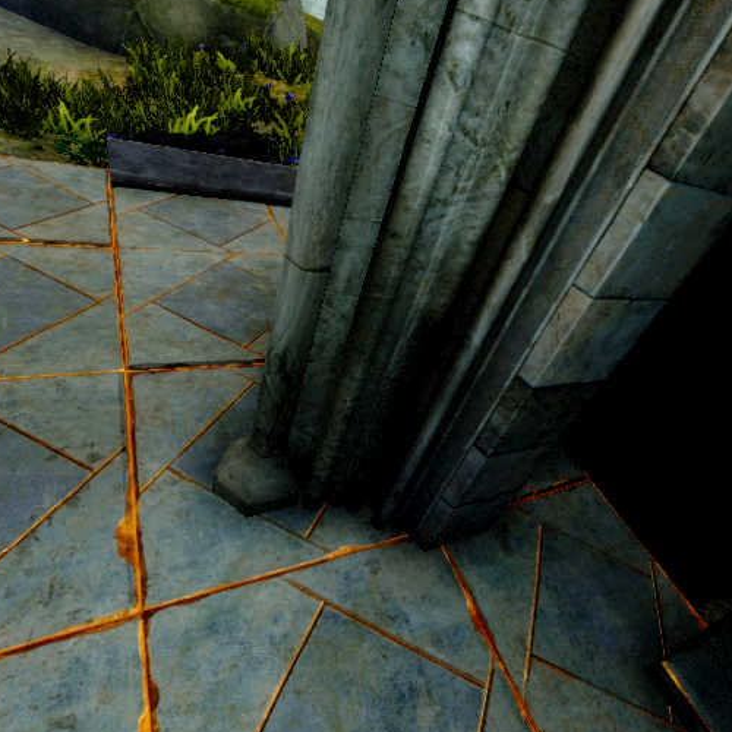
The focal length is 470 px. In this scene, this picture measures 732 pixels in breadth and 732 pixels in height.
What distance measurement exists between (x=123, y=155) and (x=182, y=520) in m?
3.12

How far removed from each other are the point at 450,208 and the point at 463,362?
17.7 inches

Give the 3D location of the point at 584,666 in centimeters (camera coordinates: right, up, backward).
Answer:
(84, -115, -173)

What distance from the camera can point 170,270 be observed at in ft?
9.57

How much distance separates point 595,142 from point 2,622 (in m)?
2.04

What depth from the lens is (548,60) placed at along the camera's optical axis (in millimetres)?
931

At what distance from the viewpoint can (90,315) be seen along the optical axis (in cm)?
250

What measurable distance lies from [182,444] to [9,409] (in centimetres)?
65

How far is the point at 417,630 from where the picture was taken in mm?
1703

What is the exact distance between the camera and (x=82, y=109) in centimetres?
424

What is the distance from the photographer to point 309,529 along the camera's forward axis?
1.90 meters

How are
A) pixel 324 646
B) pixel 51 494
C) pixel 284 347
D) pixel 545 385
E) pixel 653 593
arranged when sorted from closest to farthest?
pixel 545 385 < pixel 284 347 < pixel 324 646 < pixel 51 494 < pixel 653 593

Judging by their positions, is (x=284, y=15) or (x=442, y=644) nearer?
(x=442, y=644)

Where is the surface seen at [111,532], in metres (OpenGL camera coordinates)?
(-0.88, -0.58, -1.72)

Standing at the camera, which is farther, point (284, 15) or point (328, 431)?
point (284, 15)

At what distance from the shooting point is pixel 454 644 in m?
1.69

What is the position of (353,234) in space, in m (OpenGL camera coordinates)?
(-0.03, 0.36, -1.28)

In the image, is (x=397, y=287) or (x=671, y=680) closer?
(x=397, y=287)

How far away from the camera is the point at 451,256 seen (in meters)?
1.24

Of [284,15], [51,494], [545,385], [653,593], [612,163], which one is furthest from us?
[284,15]

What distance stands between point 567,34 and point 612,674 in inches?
82.8

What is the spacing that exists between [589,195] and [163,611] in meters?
1.74

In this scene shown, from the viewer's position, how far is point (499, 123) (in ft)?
3.39
